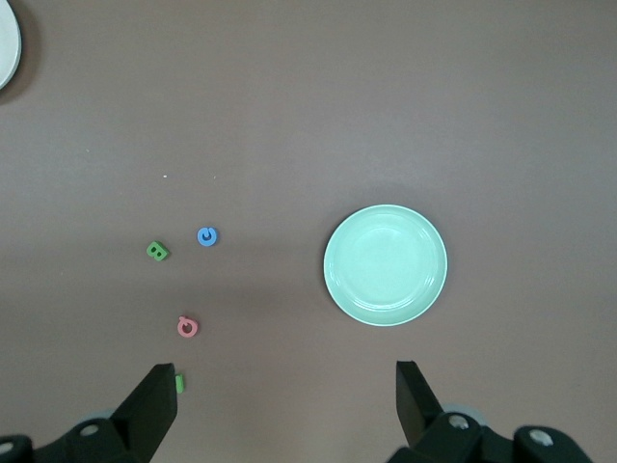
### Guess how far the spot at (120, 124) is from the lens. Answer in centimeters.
60.2 cm

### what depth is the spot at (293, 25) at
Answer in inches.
22.8 in

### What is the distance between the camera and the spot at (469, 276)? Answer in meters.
0.618 m

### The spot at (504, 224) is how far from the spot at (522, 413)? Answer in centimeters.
33.3 cm

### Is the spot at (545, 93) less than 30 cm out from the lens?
no

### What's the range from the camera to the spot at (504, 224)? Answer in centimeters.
60.7 cm

